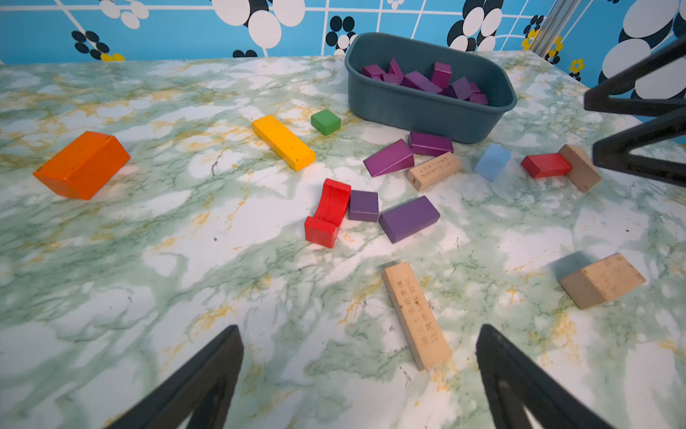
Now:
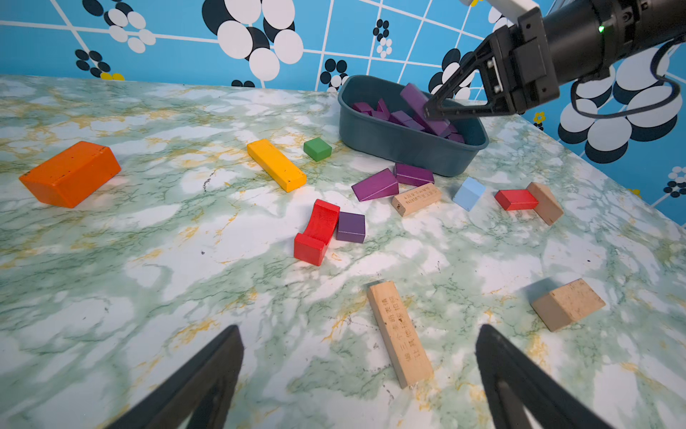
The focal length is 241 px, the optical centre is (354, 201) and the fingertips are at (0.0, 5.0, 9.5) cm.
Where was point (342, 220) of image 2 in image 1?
[353, 199]
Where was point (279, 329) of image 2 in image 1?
[294, 314]
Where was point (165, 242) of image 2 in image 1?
[179, 229]
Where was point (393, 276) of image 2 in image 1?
[409, 256]
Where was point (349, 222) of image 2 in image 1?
[361, 201]
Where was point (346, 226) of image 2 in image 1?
[358, 205]
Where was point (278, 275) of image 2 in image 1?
[290, 258]
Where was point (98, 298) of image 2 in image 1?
[121, 288]
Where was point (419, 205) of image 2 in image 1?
[436, 178]
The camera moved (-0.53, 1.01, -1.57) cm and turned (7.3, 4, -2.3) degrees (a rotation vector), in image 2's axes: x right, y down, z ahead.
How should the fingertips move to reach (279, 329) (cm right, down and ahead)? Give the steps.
Match in image 1: (294, 314)
Lens distortion: small
With the camera's turn undone = (294, 314) rotated by (-7.3, -4, 2.3) degrees = (265, 354)
Parallax in y = 354 - 329 = 25 px
Pixels from centre = 354 - 201 = 153 px
Depth = (focal length * move down - pixels from centre * move ahead) / parallax = (241 * 1.01 - 153 * (-1.57)) / 25 = (243.41 - (-240.21)) / 25 = 483.62 / 25 = 19.3 cm
Right of the camera ≈ -6.1 cm
Down from the camera ≈ 9.7 cm
From the fingertips = (right, down, depth) - fingertips = (-6.1, 9.7, 19.3) - (0.0, 5.0, 9.5) = (-6.1, 4.7, 9.8) cm
Would the fingertips close on that exact spot? no
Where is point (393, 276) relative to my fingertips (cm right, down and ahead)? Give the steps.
Match in image 1: (409, 256)
Lens distortion: small, but non-square pixels can throw off triangulation
Depth by eye ≈ 25.3 cm
Right of the camera ≈ 4.1 cm
Down from the camera ≈ 7.4 cm
From the fingertips = (right, down, depth) - fingertips = (4.1, 7.4, 25.3) - (0.0, 5.0, 9.5) = (4.1, 2.4, 15.8) cm
Would the fingertips close on that exact spot? no
